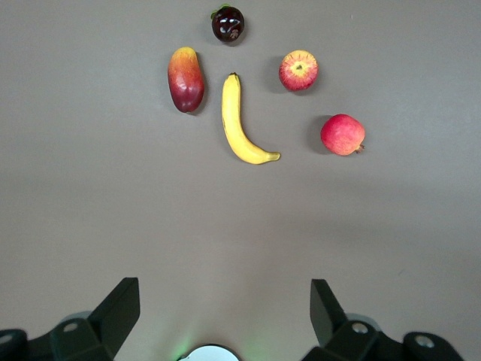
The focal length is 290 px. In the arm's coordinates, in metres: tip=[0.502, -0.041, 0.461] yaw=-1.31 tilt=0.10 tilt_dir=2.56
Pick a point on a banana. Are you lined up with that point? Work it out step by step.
Banana: at (252, 154)
Where the gripper would land: (254, 179)
Gap right in the picture ≈ -0.001 m
Gap up in the picture ≈ 0.055 m
Picture right, in the arm's axes = (cos(yaw), sin(yaw)) = (cos(-1.31), sin(-1.31)) = (0.258, -0.966)
Picture up, in the arm's axes = (-sin(yaw), cos(yaw)) = (0.966, 0.258)
Move = gap right * picture right + gap up * picture up = -0.001 * (0.258, -0.966) + 0.055 * (0.966, 0.258) = (0.053, 0.015) m
Goal = tip + move = (0.502, -0.041) + (0.053, 0.015) = (0.555, -0.026) m
Distance to move = sqrt(0.053^2 + 0.015^2) = 0.055 m
Lined up (within 0.02 m)? 0.055 >= 0.02, so no
